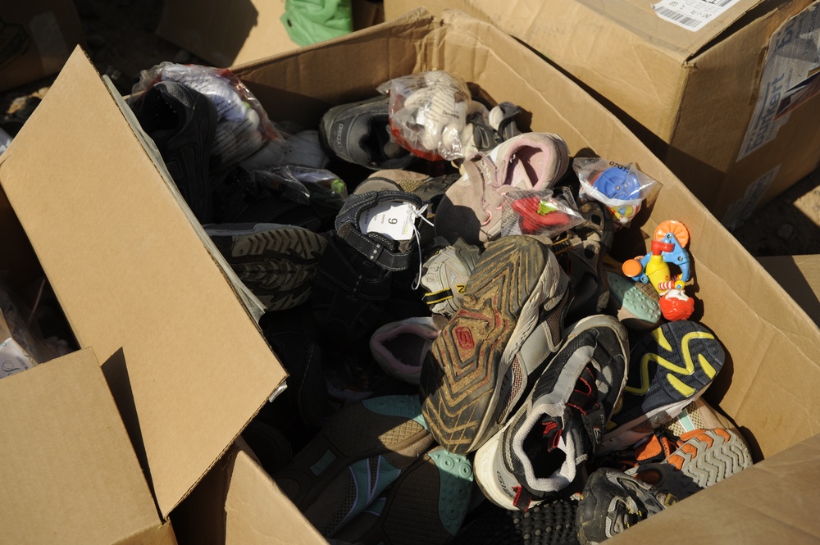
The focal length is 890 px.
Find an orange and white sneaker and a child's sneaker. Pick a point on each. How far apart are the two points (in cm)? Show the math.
Orange and white sneaker: at (697, 462), depth: about 87.1 cm
Child's sneaker: at (558, 419), depth: about 84.1 cm
Offset in the image plane: about 15.0 cm
Depth offset = 87.1 - 84.1 = 3.0 cm
Straight-line distance = sqrt(offset in the image plane^2 + depth offset^2) = sqrt(15.0^2 + 3.0^2) = 15.3 cm
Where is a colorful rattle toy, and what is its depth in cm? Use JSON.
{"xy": [662, 270], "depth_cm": 93.2}
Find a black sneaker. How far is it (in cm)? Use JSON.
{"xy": [364, 260], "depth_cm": 92.9}
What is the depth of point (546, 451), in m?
0.858
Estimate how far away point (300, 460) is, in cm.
88.8
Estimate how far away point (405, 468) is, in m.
0.891
